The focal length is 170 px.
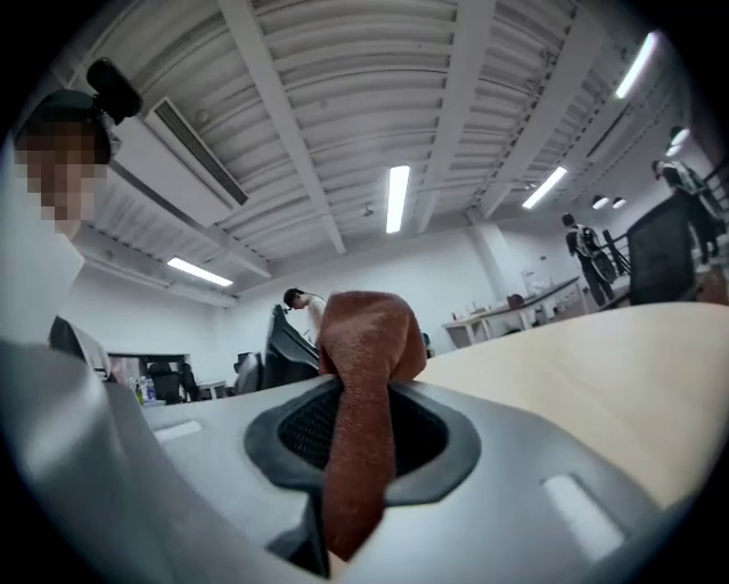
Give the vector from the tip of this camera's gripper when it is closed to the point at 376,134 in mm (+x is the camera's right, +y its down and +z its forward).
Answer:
(125, -1939, 1511)

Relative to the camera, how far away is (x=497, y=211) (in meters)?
3.530

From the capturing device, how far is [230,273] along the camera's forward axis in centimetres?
341.7

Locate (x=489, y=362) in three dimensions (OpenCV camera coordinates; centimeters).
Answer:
(40.6, 23.1, 47.4)

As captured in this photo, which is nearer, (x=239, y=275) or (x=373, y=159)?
(x=373, y=159)

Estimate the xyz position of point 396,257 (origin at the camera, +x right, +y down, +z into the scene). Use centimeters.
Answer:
(65.3, -75.1, 361.2)

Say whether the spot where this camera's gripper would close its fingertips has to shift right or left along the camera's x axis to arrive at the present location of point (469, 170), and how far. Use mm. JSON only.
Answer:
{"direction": "right", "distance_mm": 1824}

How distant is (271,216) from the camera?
2.461m

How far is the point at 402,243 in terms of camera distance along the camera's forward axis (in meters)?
3.673

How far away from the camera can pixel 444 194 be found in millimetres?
2957

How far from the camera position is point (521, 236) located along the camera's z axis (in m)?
3.445

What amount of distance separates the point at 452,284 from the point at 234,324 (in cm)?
505.7

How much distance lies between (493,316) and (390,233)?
2748 mm

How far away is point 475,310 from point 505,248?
1.818 meters

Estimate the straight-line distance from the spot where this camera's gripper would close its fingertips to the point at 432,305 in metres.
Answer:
3.472

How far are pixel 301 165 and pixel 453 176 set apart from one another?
8.254ft

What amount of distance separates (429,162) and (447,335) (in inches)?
119.88

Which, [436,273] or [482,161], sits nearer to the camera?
[482,161]

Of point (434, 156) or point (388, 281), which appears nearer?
point (434, 156)

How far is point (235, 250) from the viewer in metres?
2.557

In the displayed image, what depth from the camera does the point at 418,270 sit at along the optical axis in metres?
3.505

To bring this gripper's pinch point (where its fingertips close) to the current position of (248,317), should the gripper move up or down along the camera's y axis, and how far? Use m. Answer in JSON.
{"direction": "down", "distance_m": 0.538}

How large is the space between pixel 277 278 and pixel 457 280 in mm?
3984

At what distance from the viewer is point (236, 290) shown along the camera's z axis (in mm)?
3638

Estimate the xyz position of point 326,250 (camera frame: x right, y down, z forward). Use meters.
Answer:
(-0.908, -0.944, 3.763)
